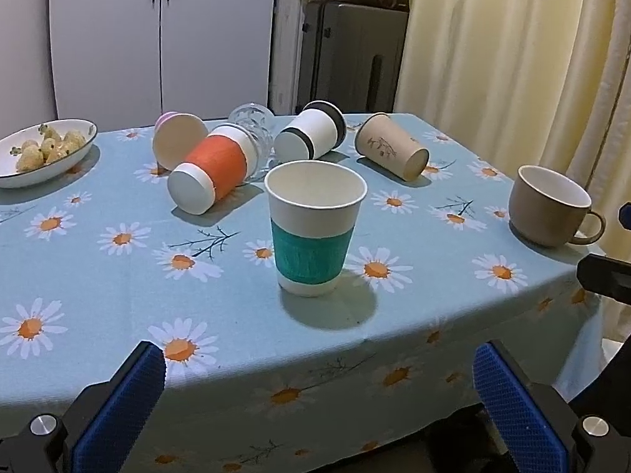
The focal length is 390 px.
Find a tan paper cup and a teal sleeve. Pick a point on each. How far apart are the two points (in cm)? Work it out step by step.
Tan paper cup: at (392, 147), depth: about 48.7 cm
Teal sleeve: at (313, 256), depth: about 28.1 cm
Offset across the image: about 16.3 cm
Depth offset = 48.7 - 28.1 = 20.6 cm
Straight-line distance = sqrt(offset across the image^2 + depth offset^2) = sqrt(16.3^2 + 20.6^2) = 26.3 cm
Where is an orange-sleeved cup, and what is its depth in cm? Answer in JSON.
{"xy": [214, 171], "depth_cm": 37.3}
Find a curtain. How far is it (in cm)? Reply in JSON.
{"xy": [570, 9], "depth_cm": 73.7}
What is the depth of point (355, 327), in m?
0.288
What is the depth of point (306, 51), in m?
1.391
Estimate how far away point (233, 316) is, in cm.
28.4
